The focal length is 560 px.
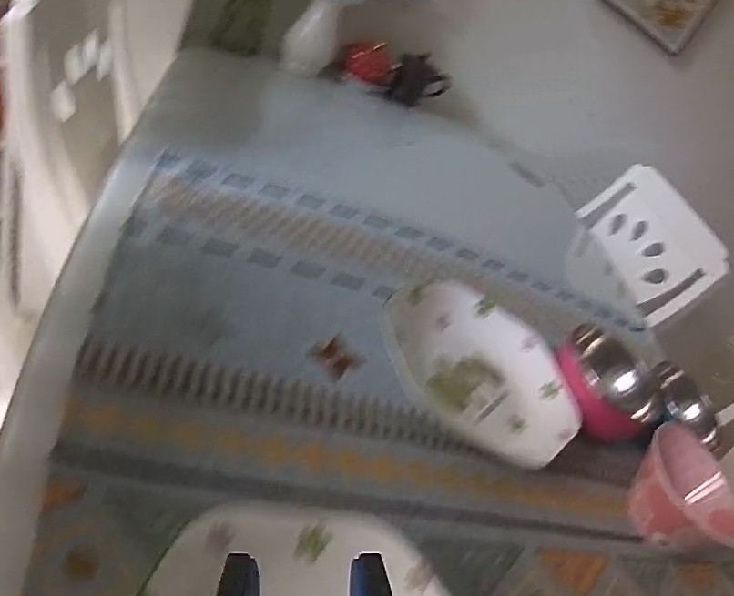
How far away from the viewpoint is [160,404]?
325 millimetres

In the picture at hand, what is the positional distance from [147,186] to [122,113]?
338 millimetres

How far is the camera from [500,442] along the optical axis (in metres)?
0.43

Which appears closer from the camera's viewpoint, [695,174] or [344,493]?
[344,493]

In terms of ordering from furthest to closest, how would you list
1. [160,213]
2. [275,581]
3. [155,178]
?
[155,178]
[160,213]
[275,581]

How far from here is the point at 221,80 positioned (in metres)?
0.80

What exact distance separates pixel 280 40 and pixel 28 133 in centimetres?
62.9

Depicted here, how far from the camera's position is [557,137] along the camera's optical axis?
122.8 cm

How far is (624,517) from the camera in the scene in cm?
45.1

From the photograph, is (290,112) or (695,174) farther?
(695,174)

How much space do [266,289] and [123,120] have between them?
48.0cm

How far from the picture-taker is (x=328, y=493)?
0.33 meters

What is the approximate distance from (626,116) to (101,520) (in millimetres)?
1341

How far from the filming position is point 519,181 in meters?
1.03

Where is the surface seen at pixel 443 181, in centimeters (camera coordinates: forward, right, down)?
(83.1, 11.6, -17.8)

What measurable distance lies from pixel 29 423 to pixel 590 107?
4.141ft

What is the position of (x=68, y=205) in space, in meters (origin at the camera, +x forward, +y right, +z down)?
(0.527, -0.305, -0.112)

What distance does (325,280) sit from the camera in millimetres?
500

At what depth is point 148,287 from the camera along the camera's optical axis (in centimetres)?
39.8

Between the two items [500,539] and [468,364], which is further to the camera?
[468,364]

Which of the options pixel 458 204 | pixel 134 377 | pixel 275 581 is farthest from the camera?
pixel 458 204

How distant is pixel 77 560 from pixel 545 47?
121.0cm

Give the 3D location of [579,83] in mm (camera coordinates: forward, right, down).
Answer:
(1138, 477, -501)
